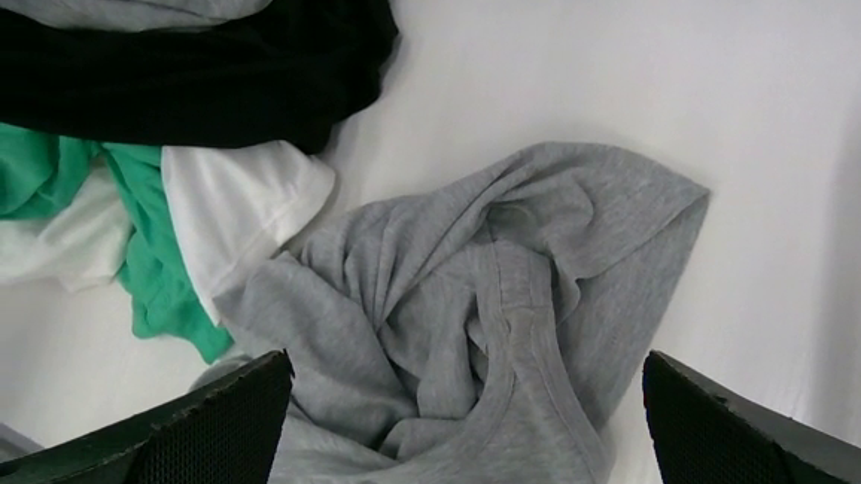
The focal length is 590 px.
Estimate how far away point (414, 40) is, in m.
0.39
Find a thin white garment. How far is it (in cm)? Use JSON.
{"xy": [240, 201], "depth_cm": 34.4}
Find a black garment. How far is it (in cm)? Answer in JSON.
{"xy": [283, 72], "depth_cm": 34.7}
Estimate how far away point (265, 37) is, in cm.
34.7
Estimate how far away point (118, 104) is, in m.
0.31
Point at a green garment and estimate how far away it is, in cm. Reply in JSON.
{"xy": [45, 169], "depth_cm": 35.1}
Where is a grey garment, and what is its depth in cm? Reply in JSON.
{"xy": [465, 325], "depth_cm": 31.8}
